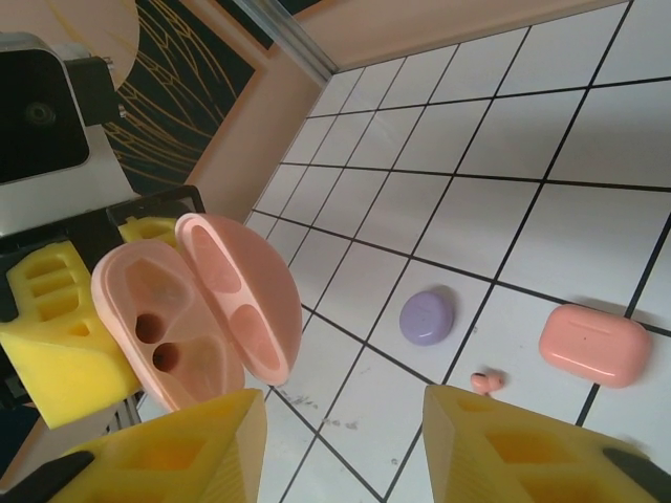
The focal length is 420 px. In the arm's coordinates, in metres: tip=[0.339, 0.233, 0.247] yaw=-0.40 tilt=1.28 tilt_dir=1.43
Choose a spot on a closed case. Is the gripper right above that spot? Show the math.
Closed case: at (593, 346)
Spot straight below the gripper: below the picture
Error right in the picture ≈ 0.028 m
Error up in the picture ≈ 0.090 m
Picture right, in the arm's axes = (cos(yaw), sin(yaw)) = (cos(-0.40), sin(-0.40)) = (0.921, -0.389)
Picture up, in the arm's axes = (-sin(yaw), cos(yaw)) = (0.389, 0.921)
Move = error right · picture right + error up · picture up = 0.028 · (0.921, -0.389) + 0.090 · (0.389, 0.921) = (0.061, 0.072) m
New position = tip + move = (0.339, 0.233) + (0.061, 0.072) = (0.400, 0.305) m
Distance to move = √(0.061² + 0.072²) = 0.094 m
Lined up (within 0.02 m)? 0.094 ≥ 0.02, so no
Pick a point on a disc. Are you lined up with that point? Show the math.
Disc: at (427, 316)
Spot straight below the gripper: below the picture
Error right in the picture ≈ -0.081 m
Error up in the picture ≈ 0.159 m
Picture right, in the arm's axes = (cos(yaw), sin(yaw)) = (cos(-0.40), sin(-0.40)) = (0.921, -0.389)
Picture up, in the arm's axes = (-sin(yaw), cos(yaw)) = (0.389, 0.921)
Move = error right · picture right + error up · picture up = -0.081 · (0.921, -0.389) + 0.159 · (0.389, 0.921) = (-0.013, 0.178) m
New position = tip + move = (0.339, 0.233) + (-0.013, 0.178) = (0.326, 0.411) m
Distance to move = √((-0.013)² + 0.178²) = 0.178 m
Lined up (within 0.02 m)? 0.178 ≥ 0.02, so no
